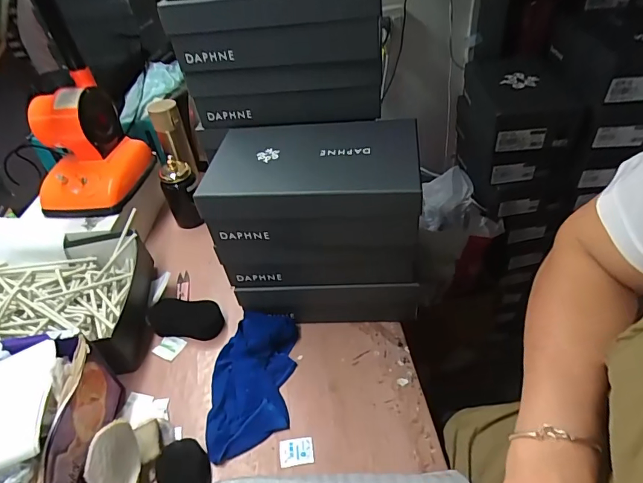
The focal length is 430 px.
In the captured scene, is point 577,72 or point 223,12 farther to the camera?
point 577,72

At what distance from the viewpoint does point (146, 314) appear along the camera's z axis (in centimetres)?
78.9

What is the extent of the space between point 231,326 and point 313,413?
0.742ft

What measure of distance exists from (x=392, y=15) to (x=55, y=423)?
1.03 meters

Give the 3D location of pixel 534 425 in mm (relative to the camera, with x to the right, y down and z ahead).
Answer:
(151, 131, 303)

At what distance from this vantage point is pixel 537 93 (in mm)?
972

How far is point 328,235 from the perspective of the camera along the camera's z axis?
585 millimetres

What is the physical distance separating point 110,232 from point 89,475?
44.2cm

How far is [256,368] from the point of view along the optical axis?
26.80 inches

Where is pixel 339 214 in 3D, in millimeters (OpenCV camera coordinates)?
(24, -35, 558)

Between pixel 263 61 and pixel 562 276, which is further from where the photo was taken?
pixel 263 61

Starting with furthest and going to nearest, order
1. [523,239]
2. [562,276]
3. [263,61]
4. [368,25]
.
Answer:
[523,239], [263,61], [368,25], [562,276]

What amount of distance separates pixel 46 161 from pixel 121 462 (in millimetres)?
886

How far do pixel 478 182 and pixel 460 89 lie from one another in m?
0.25

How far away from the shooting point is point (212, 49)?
0.59 meters

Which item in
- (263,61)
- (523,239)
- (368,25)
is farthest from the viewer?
(523,239)

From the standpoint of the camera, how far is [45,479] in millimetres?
468

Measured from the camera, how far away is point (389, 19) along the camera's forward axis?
1.02 m

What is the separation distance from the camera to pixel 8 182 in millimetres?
1095

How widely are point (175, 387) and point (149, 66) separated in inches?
32.19

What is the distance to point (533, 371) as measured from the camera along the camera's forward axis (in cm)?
33.5

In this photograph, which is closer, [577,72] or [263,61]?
[263,61]

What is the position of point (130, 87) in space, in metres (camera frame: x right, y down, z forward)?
(-0.494, -0.399, 1.106)
